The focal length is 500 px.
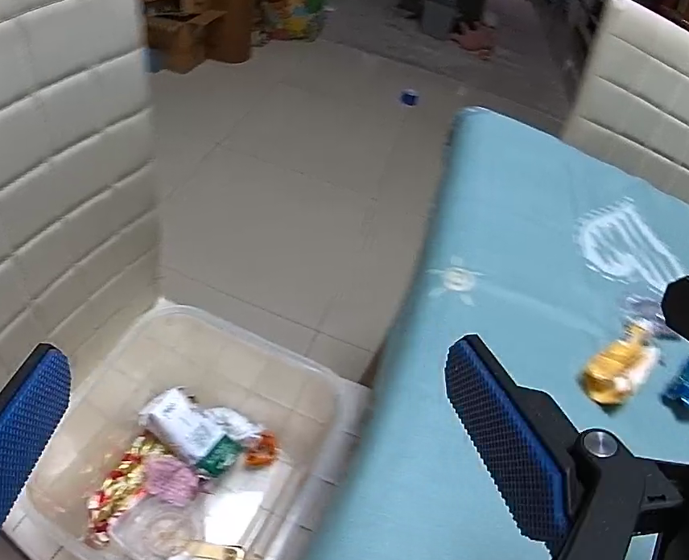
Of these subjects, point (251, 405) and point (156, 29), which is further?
point (156, 29)

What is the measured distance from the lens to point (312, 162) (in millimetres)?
1718

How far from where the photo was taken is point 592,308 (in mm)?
395

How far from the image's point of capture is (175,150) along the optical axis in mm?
1601

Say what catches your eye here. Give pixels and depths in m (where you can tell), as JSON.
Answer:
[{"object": "clear plastic bin", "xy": [323, 401]}, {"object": "yellow wrapper", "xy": [620, 372], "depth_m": 0.326}, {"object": "light blue cloth", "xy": [500, 240], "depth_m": 0.427}]

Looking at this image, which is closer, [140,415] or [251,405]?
[140,415]

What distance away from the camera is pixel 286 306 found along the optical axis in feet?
4.21

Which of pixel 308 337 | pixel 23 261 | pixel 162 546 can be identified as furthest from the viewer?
pixel 308 337

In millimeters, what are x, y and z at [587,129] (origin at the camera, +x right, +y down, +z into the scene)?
(369, -204, 647)

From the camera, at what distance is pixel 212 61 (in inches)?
81.54

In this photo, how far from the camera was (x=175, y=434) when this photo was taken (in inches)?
19.10

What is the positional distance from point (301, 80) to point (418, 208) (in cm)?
91.2

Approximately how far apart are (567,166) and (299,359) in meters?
0.39

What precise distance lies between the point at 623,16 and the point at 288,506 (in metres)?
0.75

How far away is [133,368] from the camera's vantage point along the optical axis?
1.565ft

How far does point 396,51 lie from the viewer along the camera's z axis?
2.56 metres

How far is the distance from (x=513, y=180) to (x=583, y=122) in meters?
0.26

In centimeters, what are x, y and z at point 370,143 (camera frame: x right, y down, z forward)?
(10.9, -52.5, 187.4)
